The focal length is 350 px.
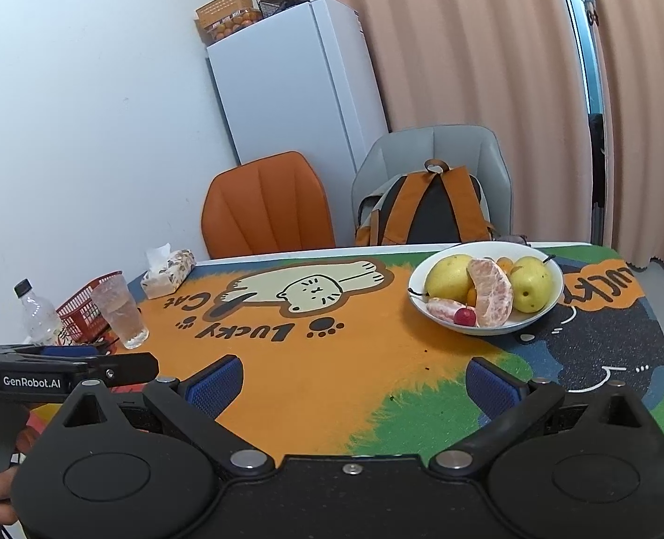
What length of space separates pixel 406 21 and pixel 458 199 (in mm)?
1040

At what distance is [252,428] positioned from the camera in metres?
0.353

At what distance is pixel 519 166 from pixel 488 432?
1.631 m

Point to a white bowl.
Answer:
(556, 301)

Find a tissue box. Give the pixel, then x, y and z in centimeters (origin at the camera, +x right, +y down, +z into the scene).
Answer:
(169, 273), at (-37.4, 0.7, 74.5)

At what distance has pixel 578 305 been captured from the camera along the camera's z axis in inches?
14.49

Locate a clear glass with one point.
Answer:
(120, 312)

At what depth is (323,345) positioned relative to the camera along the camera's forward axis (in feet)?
1.489

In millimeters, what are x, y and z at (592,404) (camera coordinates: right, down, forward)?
(65, 34, 65)

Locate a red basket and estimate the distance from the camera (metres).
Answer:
(83, 305), 0.612 metres

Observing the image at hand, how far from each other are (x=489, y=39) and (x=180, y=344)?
1.573m

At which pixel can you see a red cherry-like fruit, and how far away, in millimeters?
[465,316], 362 millimeters

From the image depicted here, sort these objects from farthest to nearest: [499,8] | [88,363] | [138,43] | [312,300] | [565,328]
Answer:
[499,8] → [138,43] → [312,300] → [565,328] → [88,363]

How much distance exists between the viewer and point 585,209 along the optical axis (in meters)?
1.320

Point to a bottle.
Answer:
(38,315)

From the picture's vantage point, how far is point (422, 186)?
87.5 cm

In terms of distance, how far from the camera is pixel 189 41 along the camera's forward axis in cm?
109.9

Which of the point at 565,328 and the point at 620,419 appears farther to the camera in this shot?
the point at 565,328

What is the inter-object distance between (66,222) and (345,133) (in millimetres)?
953

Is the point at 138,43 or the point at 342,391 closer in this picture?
the point at 342,391

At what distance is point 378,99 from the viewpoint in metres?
1.419

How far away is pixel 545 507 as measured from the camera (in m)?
0.037

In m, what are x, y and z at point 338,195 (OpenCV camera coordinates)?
(0.022, -0.276, 1.295)
